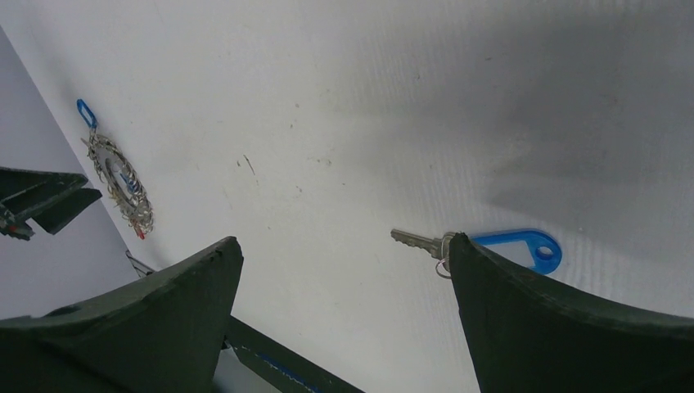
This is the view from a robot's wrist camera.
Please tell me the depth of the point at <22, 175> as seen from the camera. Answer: 397 millimetres
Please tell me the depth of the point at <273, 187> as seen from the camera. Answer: 273 millimetres
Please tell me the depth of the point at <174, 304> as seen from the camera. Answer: 91 millimetres
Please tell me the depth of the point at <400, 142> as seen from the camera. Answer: 178 millimetres
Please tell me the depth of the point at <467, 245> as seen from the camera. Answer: 127 millimetres
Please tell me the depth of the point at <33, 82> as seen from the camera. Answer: 679 millimetres
